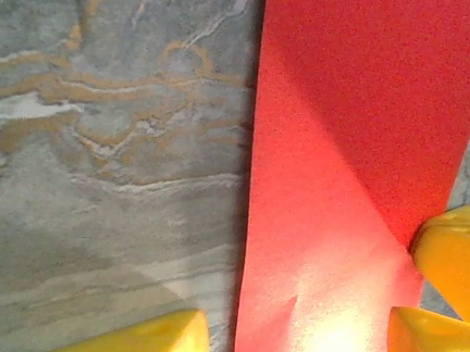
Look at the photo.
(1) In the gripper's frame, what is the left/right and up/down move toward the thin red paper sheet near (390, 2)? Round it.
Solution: 2 cm to the right, 6 cm up
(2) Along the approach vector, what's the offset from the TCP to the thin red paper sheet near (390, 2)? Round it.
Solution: About 4 cm
